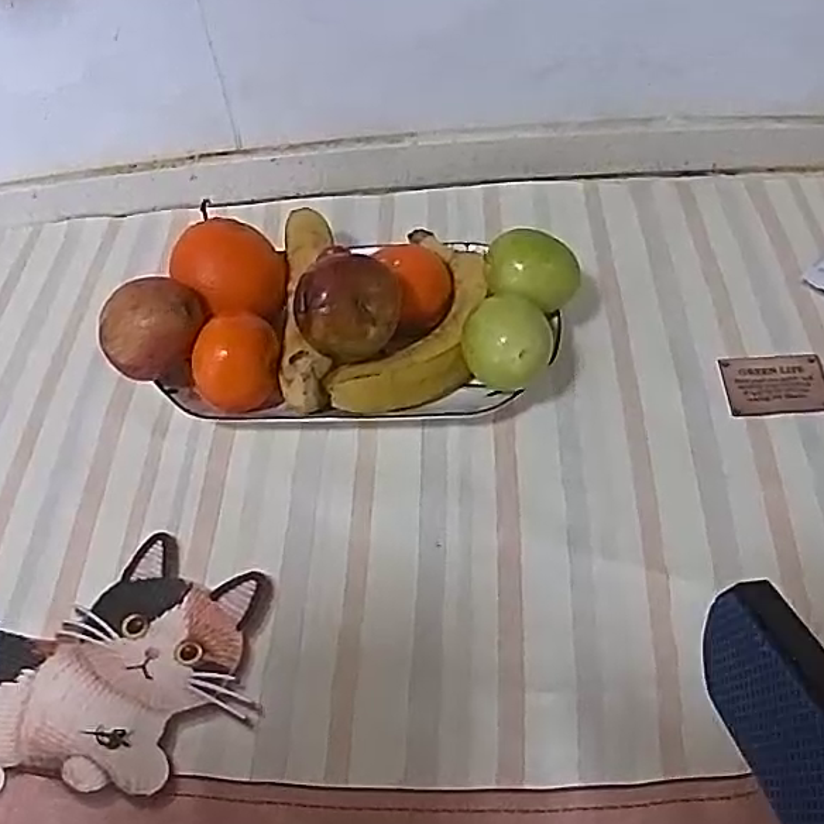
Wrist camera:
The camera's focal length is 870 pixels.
### Which border of the image, left or right, is farther from the small brown card at <775, 387>?
Left

### Hit the small brown card at <775, 387> sideways toward the nearest side edge of the frame. Which way is that, left or right?
Right

### Does the right half of the photo contain less or more of the brown apple at <148, 326> than the left half?
Less

### To push the brown apple at <148, 326> off the nearer of the photo's left and right edges, which side of it do I poke, right or left?
Right

